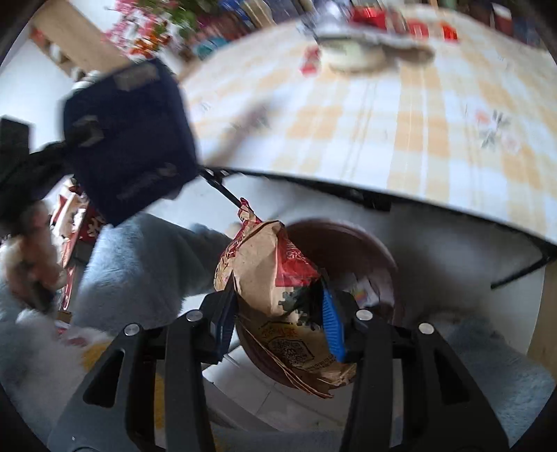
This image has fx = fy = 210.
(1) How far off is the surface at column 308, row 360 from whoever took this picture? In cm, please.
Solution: 10 cm
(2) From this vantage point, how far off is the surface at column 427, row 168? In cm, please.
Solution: 13 cm
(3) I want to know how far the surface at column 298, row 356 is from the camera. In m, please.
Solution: 0.10 m
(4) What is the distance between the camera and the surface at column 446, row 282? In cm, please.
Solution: 45 cm
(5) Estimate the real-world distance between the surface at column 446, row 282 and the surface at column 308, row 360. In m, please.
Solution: 0.58 m
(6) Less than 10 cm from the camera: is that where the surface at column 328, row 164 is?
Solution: no
